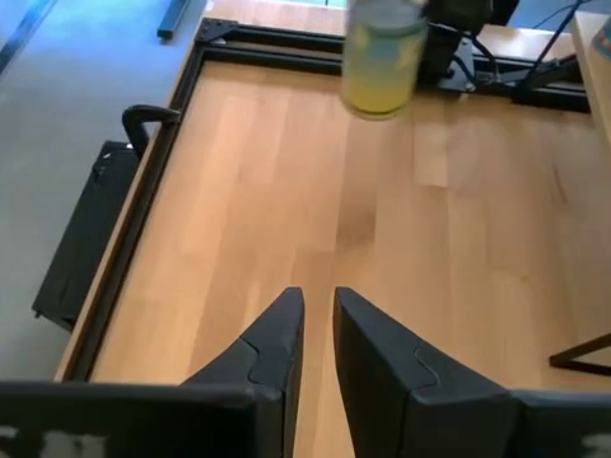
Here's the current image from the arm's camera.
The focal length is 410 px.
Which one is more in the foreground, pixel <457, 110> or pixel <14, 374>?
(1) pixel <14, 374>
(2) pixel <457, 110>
(2)
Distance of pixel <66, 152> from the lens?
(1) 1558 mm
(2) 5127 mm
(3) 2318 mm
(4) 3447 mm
(1)
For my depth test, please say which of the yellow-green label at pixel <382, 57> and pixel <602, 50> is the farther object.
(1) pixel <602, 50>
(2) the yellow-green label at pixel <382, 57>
(1)
